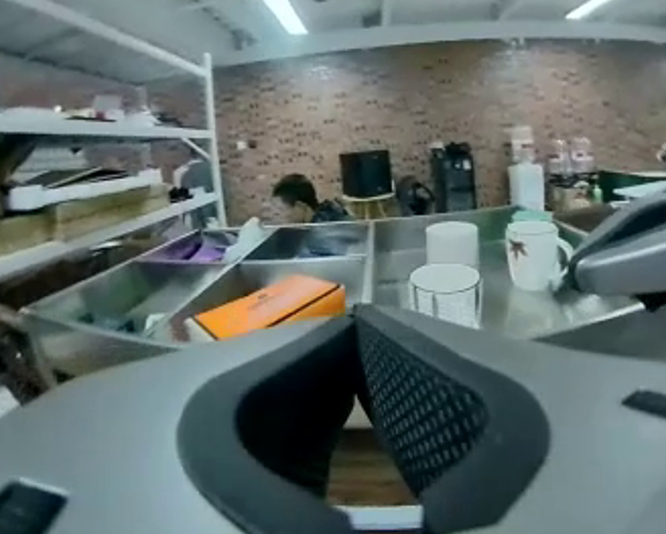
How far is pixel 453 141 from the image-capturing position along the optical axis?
318.1cm

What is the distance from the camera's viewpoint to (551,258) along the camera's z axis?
39.8 cm

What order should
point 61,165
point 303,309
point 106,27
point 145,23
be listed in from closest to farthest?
point 303,309 < point 106,27 < point 61,165 < point 145,23

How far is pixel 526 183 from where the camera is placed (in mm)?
2899

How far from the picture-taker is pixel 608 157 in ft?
9.841

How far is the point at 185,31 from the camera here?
208.7cm

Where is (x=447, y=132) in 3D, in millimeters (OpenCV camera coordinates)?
(1353, -1492, 3155)

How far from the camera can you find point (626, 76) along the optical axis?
2.575 meters

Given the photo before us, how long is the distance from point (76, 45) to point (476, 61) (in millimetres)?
3798

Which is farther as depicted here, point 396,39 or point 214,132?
point 396,39

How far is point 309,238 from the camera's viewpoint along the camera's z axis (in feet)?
2.255

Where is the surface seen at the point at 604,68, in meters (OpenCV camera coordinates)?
(3.667, -2.299, 2.587)

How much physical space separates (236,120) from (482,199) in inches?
123.60

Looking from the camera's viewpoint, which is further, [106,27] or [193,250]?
[106,27]

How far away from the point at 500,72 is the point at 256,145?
10.286 feet

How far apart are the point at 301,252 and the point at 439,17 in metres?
3.833

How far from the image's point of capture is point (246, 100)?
320.4 centimetres

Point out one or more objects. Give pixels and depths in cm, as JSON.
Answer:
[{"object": "mug", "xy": [533, 250], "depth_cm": 39.8}, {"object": "cup", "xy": [447, 293], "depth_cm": 29.0}]
